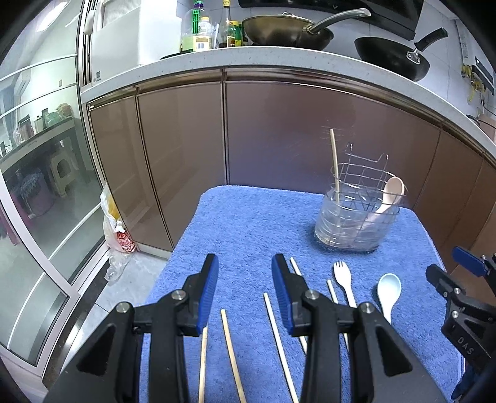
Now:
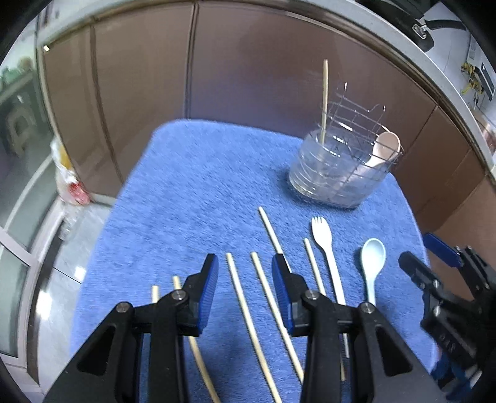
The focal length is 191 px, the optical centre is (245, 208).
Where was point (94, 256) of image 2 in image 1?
[154, 292]
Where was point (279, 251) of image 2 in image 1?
hidden
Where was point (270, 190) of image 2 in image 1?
[299, 243]
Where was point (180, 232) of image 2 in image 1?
[228, 277]
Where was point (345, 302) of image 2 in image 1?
hidden
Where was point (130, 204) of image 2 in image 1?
[185, 255]
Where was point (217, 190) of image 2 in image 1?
[256, 245]
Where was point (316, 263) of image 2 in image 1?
[337, 299]
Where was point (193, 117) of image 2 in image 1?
[233, 183]
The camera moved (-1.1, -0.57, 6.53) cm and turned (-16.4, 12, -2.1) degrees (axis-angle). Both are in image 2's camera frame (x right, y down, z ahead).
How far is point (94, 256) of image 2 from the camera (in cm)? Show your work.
In image 1: (154, 292)
Lens distortion: too large to triangulate
Estimated depth: about 16.7 cm
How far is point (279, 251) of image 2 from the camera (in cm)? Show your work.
In image 1: hidden, so can't triangulate
Estimated depth: about 21.5 cm
